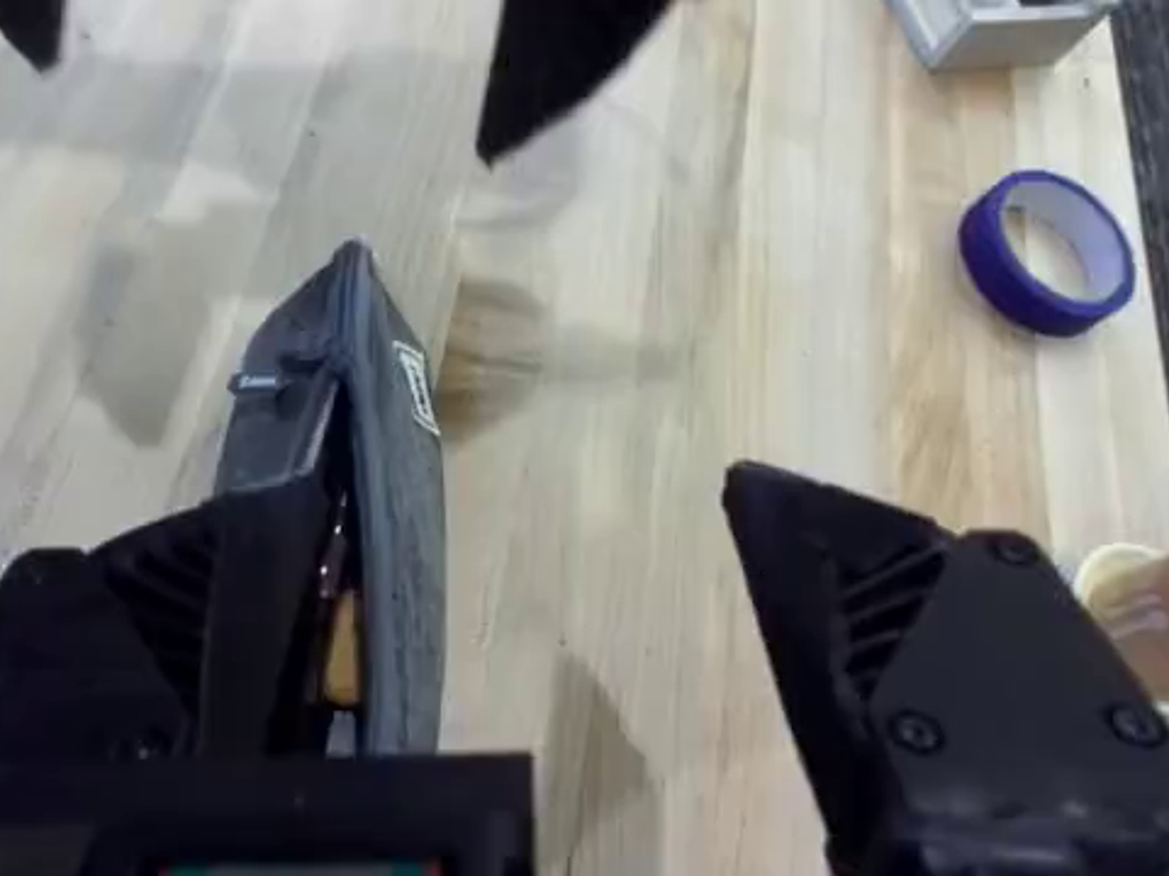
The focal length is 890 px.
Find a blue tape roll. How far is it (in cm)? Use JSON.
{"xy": [1041, 193], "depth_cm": 52.0}
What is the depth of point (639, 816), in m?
0.349
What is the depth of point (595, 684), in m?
0.364
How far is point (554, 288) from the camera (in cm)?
43.4
